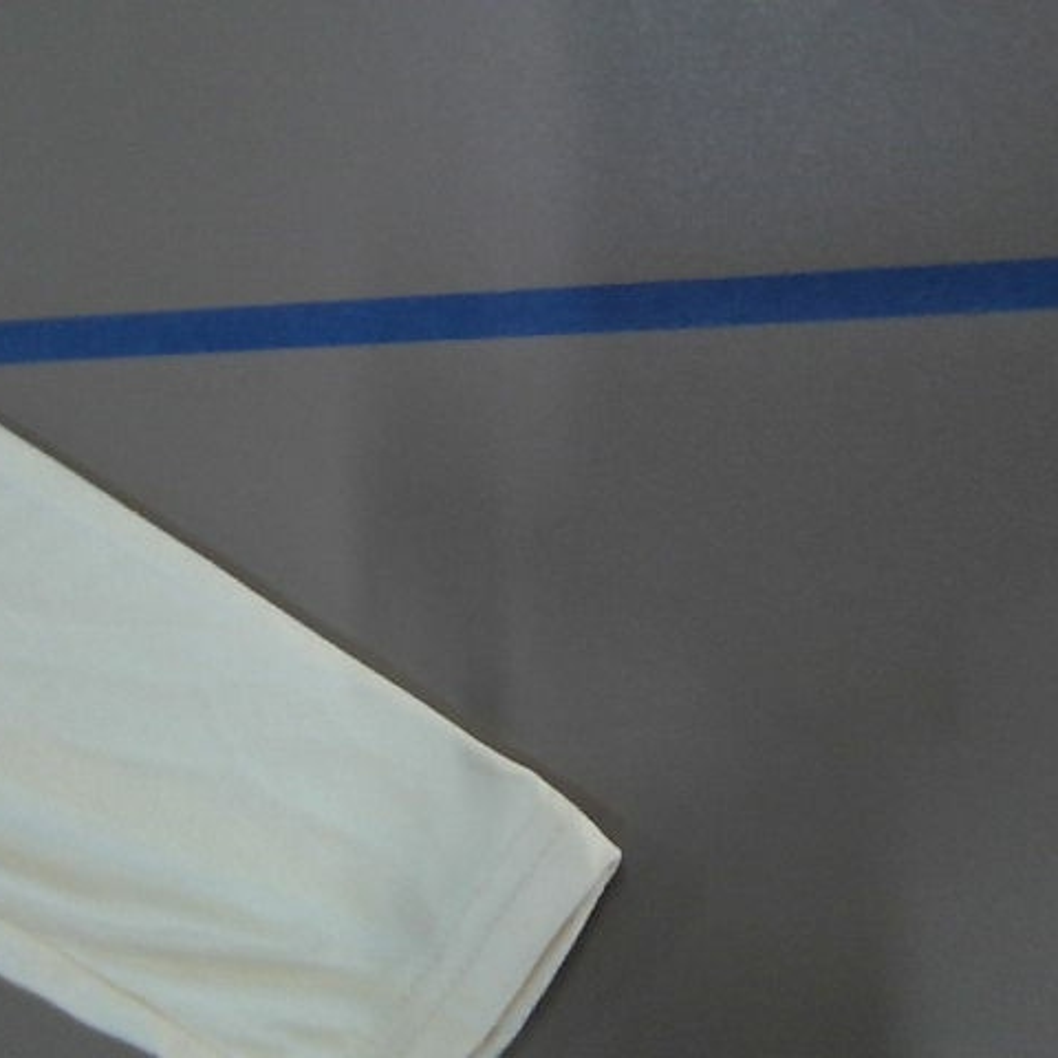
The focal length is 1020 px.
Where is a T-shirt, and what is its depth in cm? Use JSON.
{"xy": [166, 772], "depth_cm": 23.1}
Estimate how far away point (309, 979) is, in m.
0.222
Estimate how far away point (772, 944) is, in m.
0.213
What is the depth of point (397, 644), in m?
0.225
